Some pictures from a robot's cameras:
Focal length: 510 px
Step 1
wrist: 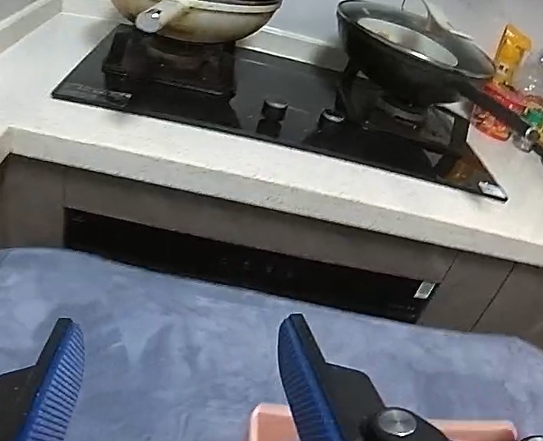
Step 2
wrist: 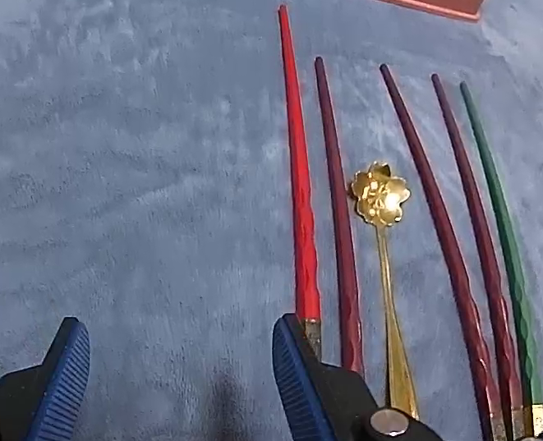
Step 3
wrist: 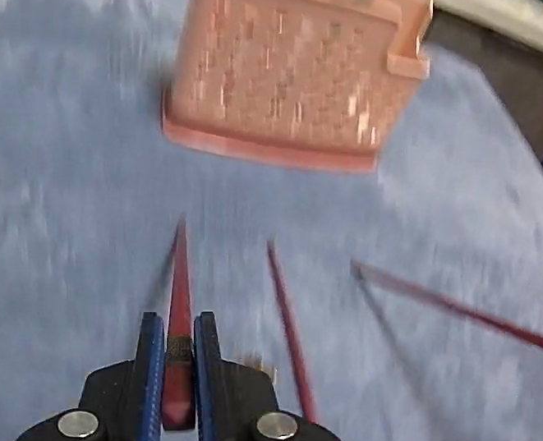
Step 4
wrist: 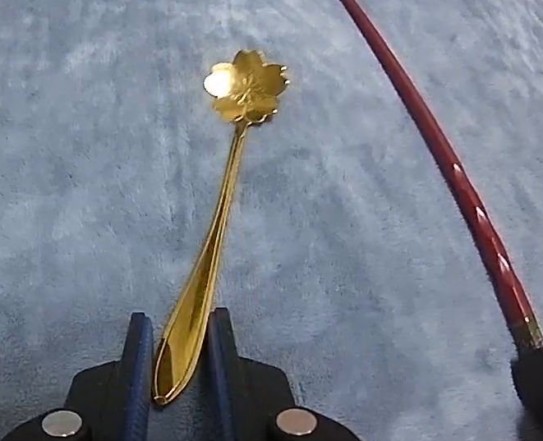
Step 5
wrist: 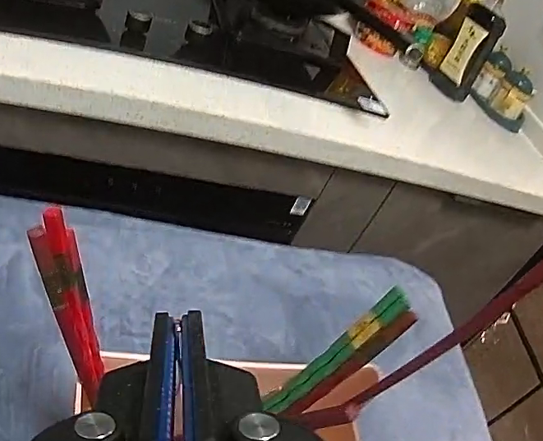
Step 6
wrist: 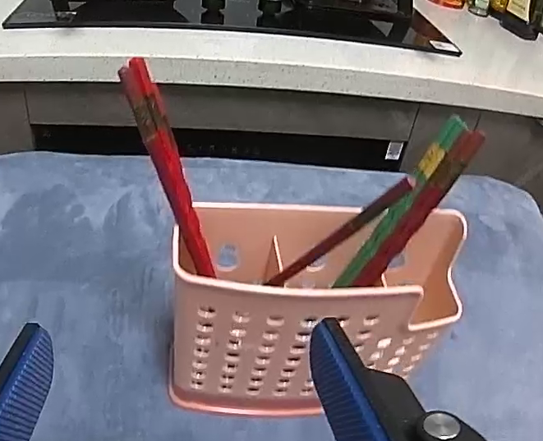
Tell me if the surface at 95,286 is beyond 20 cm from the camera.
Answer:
Yes
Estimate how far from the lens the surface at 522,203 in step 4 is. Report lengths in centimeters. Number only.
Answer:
18.2
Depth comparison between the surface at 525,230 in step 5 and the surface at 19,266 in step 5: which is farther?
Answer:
surface at 525,230 in step 5
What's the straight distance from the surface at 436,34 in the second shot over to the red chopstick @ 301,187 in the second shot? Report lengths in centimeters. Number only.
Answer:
19.5
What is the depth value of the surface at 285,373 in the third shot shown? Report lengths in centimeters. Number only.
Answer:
28.6
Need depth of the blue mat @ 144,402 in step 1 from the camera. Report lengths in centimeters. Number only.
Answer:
40.7
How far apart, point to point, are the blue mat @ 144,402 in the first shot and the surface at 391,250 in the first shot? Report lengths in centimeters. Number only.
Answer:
45.1
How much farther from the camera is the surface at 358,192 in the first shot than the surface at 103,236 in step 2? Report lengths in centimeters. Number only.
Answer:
50.6
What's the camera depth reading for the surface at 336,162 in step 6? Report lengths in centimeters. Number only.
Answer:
81.1
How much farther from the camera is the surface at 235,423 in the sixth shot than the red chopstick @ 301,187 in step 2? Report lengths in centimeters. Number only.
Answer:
12.7
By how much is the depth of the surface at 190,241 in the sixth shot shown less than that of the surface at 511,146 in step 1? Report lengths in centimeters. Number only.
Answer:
80.0
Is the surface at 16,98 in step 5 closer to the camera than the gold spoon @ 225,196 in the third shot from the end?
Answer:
No
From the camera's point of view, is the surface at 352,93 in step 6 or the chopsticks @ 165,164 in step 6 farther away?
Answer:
surface at 352,93 in step 6
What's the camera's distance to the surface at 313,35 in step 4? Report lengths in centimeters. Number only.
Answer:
20.2
